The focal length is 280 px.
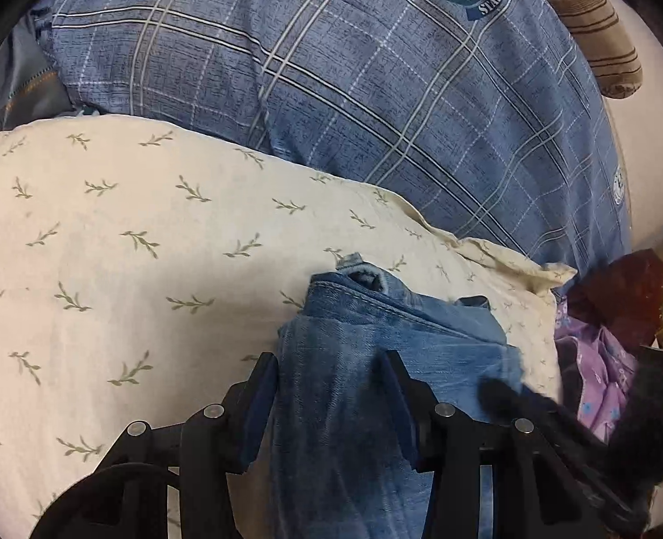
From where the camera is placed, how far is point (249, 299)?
16.2 centimetres

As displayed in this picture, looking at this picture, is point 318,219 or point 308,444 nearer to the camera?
point 308,444

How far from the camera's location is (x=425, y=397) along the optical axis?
8.4 centimetres

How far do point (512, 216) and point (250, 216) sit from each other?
14.98 inches

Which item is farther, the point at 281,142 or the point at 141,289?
the point at 281,142

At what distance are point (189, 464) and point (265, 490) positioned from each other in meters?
0.088

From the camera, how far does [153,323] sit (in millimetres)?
123

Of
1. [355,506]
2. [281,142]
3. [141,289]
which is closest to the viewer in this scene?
[355,506]

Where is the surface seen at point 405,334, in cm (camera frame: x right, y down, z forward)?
(3.7, 3.2, 13.3)

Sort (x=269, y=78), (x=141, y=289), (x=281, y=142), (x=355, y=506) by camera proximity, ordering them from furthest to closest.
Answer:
1. (x=281, y=142)
2. (x=269, y=78)
3. (x=141, y=289)
4. (x=355, y=506)

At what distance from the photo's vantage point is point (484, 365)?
0.465 ft

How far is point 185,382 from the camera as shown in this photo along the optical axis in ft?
0.390

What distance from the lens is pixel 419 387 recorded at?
90 millimetres

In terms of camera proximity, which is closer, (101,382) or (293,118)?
(101,382)

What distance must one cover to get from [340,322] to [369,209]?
169mm

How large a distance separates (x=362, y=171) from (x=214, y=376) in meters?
0.259

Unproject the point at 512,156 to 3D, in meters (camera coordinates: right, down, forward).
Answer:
(0.247, -0.158, 0.296)

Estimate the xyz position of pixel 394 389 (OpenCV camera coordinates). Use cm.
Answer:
(2.4, 4.5, 9.5)

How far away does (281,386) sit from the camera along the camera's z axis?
0.361ft

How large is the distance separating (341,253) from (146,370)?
164 millimetres

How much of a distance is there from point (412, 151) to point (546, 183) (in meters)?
0.237

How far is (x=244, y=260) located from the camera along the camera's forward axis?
6.75 inches

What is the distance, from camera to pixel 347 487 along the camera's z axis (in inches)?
3.48
